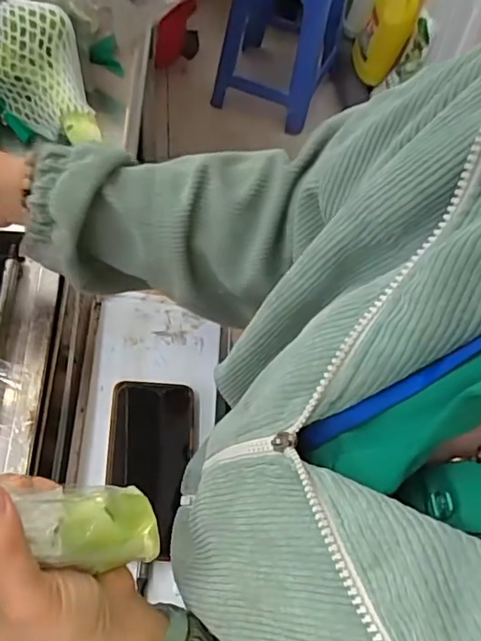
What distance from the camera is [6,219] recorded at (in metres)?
0.406

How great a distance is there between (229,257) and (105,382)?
193 millimetres

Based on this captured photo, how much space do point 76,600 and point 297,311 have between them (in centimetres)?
21.3

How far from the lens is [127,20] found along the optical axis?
817mm

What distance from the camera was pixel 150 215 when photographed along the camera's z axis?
15.69 inches

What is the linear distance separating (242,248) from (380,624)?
27.2cm

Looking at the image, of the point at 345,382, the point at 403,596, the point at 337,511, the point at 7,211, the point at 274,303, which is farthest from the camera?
the point at 7,211

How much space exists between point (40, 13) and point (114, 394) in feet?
1.576

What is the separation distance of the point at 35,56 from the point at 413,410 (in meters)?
0.657

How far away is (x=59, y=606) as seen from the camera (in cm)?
20.4

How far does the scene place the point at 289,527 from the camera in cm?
24.6

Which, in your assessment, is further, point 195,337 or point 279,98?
point 279,98

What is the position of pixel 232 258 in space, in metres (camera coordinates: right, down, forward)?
(-0.010, -0.041, 0.409)

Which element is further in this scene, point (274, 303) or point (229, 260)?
point (229, 260)

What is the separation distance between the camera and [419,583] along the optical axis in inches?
7.51

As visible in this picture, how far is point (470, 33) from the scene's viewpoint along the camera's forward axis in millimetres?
1241

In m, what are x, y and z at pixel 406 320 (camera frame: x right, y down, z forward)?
(0.065, 0.003, 0.239)

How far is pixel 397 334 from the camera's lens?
24.0 cm

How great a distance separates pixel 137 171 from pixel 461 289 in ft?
0.869

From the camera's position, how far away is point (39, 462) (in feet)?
1.414

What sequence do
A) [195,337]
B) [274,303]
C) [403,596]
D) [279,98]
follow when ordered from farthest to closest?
[279,98]
[195,337]
[274,303]
[403,596]

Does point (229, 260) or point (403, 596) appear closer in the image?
point (403, 596)

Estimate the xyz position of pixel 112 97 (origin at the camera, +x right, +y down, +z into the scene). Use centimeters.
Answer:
(-19.1, -31.1, 81.5)
